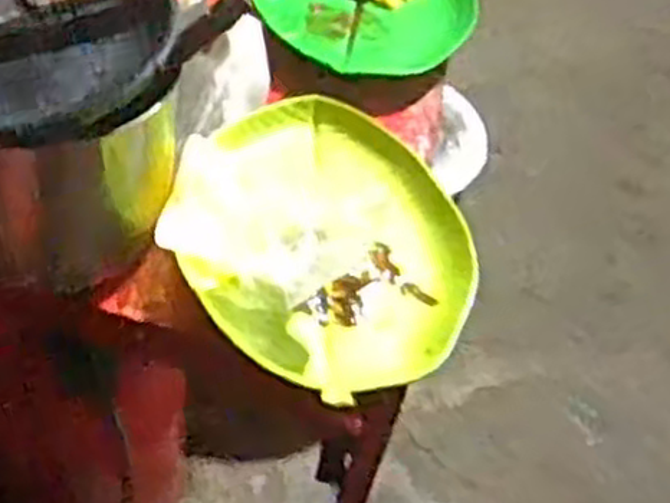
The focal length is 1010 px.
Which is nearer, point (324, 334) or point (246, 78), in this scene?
point (324, 334)

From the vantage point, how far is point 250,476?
1.726 metres

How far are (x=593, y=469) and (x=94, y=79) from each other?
145.6cm

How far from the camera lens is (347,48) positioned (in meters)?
1.181

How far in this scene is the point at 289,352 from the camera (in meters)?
0.845

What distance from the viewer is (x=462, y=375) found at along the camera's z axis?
205.6cm

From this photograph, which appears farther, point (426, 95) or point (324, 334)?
point (426, 95)

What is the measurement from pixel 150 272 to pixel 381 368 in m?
0.213

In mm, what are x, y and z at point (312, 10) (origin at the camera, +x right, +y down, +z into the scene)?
(-27, -296, 1230)

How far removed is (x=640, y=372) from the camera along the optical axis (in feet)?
7.203

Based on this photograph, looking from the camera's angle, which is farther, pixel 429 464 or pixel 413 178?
pixel 429 464

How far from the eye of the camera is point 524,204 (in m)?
2.403

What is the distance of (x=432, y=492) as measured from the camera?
5.801 feet

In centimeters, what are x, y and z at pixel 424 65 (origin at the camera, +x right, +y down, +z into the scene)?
(10.0, -21.2, 115.9)

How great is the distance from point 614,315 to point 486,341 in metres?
0.286

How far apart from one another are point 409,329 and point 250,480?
90.7 cm

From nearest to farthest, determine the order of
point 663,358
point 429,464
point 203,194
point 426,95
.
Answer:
1. point 203,194
2. point 426,95
3. point 429,464
4. point 663,358

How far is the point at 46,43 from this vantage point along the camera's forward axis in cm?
77.8

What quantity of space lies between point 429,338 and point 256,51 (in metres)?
0.365

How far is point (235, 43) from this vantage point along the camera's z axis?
3.433 feet

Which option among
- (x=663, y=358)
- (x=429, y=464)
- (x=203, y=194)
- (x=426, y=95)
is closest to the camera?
(x=203, y=194)

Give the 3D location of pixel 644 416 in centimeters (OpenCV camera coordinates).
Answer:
(60.2, 32.1, 216.4)

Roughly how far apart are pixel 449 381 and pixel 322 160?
1069 millimetres
